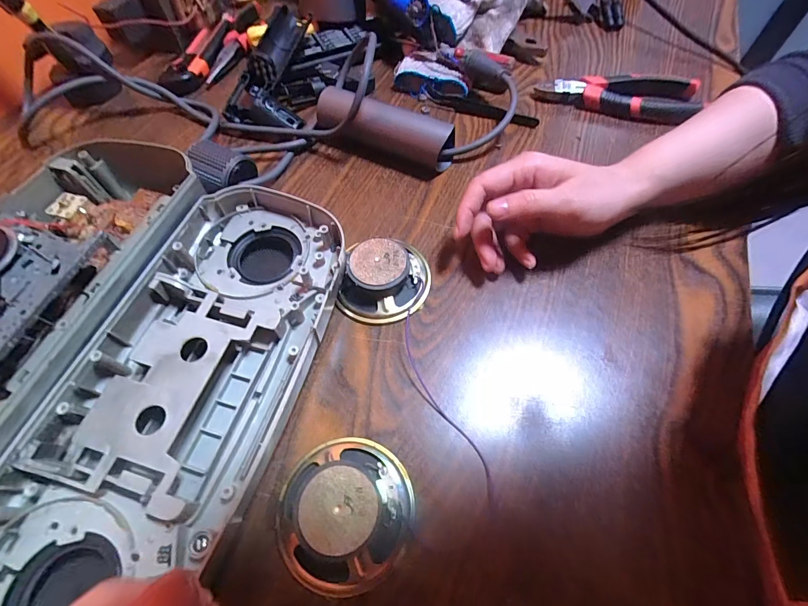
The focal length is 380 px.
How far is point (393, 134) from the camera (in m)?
0.326
